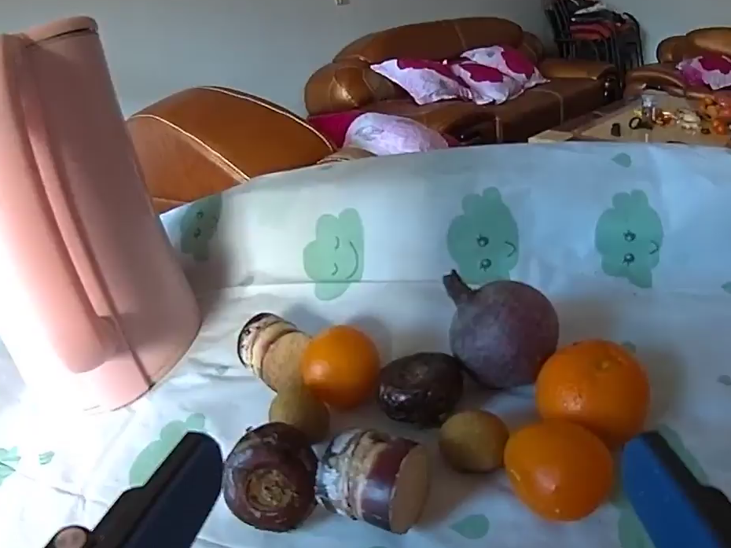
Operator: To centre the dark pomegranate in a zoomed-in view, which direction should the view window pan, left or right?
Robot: Right.
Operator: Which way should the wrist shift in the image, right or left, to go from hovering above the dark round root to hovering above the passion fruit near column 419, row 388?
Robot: Right.
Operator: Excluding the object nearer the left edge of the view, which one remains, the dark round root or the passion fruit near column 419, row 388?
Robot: The passion fruit.
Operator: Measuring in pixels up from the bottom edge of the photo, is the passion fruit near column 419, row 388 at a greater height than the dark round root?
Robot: Yes.
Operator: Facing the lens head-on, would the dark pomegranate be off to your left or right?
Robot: Left.
